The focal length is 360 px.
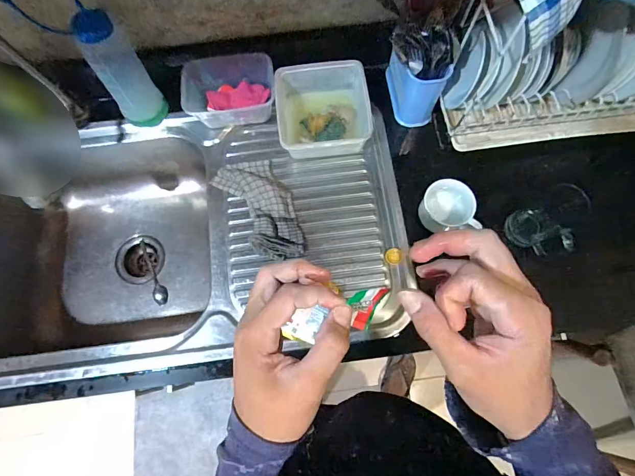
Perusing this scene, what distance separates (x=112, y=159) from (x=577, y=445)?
1.012 metres

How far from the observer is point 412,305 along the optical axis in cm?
24.1

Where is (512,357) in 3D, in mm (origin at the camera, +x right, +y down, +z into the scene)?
(117, 72, 218)

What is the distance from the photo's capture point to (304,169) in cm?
71.4

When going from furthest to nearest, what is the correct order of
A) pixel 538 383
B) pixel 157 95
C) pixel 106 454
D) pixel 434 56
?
1. pixel 106 454
2. pixel 157 95
3. pixel 434 56
4. pixel 538 383

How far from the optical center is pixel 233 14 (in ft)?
2.121

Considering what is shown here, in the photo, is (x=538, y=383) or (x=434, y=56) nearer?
(x=538, y=383)

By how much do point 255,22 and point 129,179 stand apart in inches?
21.47

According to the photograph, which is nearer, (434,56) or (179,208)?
(434,56)

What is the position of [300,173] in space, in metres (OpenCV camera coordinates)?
(-0.034, -0.127, 0.713)

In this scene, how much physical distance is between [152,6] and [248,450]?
0.704 m

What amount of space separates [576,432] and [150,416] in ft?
5.012

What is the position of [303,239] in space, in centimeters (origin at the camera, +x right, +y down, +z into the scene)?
(-2.5, 0.3, 66.3)

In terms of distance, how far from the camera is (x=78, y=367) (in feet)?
2.056

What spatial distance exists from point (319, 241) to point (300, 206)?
0.078 meters

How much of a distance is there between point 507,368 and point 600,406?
4.489ft

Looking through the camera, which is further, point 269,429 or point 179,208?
point 179,208

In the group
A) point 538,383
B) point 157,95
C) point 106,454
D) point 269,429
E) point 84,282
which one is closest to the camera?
point 538,383

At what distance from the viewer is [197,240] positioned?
2.866 ft

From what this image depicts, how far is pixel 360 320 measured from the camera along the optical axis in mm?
288

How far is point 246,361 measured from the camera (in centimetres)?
25.3

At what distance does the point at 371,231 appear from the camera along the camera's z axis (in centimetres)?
68.2

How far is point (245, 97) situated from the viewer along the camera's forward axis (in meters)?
0.725
